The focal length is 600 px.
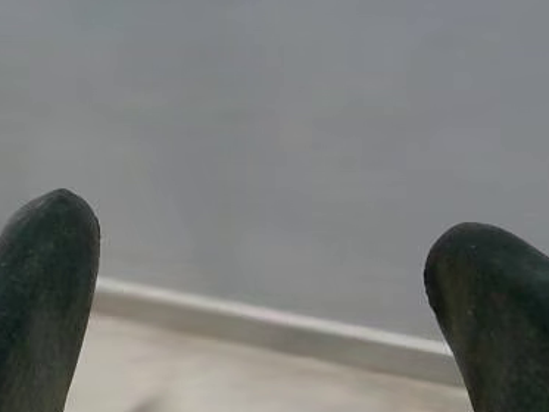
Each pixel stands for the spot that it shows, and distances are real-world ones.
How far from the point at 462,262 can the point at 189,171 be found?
739 mm

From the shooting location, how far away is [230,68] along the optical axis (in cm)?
74.3

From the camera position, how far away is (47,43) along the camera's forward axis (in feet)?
2.449

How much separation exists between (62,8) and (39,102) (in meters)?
0.131

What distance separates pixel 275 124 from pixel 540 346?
705mm

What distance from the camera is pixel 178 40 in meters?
0.735

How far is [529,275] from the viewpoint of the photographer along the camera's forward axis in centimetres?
7.9

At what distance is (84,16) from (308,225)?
40.4 centimetres

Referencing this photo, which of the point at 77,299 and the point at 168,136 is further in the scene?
the point at 168,136

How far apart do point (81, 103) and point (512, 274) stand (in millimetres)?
767

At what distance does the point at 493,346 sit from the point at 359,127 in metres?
0.686

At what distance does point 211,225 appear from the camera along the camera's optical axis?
866 mm

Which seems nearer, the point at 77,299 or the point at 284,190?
the point at 77,299

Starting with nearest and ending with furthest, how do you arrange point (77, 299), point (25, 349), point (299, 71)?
point (25, 349) < point (77, 299) < point (299, 71)

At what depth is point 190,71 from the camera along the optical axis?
0.747 meters

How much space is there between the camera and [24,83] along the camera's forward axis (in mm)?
771

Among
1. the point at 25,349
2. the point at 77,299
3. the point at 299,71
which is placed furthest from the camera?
the point at 299,71

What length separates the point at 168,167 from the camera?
81.5cm

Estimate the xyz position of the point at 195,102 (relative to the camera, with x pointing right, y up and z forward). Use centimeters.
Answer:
(-10.3, 13.3, 76.3)

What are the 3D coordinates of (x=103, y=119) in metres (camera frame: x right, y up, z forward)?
(-0.230, 0.115, 0.786)

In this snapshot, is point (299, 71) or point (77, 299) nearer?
point (77, 299)

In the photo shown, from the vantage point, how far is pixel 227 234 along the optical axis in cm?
87.1

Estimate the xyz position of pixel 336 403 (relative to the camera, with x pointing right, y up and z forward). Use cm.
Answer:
(9.6, -31.3, 94.8)
